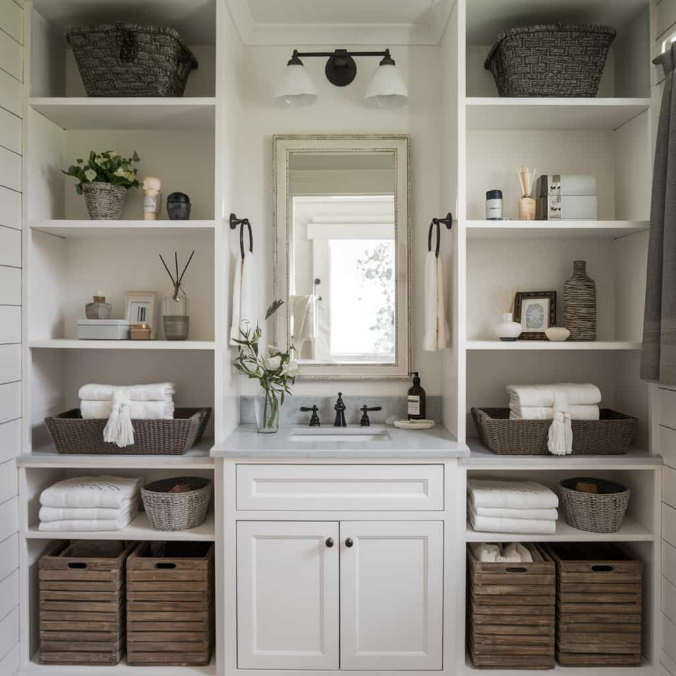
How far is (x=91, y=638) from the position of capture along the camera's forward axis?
212 cm

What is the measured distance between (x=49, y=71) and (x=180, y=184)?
66cm

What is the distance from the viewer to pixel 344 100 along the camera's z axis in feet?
8.27

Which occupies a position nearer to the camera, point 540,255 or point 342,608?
point 342,608

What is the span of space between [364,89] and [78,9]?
3.84 feet

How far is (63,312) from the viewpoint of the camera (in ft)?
8.08

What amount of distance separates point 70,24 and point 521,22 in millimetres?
1819

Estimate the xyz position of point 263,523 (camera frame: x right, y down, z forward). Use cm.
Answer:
(-27, 66, 204)

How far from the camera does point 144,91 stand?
2213 millimetres

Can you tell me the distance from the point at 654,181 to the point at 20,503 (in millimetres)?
2563

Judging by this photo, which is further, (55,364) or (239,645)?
(55,364)

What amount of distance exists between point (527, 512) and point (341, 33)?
210 centimetres

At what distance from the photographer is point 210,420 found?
251 cm

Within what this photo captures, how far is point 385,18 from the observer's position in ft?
7.83

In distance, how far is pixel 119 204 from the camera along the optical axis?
2.29 metres

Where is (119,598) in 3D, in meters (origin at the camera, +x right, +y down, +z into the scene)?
(-0.82, 0.97, 2.13)

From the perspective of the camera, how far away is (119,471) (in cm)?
253

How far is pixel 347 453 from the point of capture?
2014 millimetres

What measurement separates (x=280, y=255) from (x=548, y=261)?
1.16m

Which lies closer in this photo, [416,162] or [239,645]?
[239,645]

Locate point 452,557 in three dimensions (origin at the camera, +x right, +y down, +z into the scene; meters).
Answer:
(0.41, 0.79, 2.05)
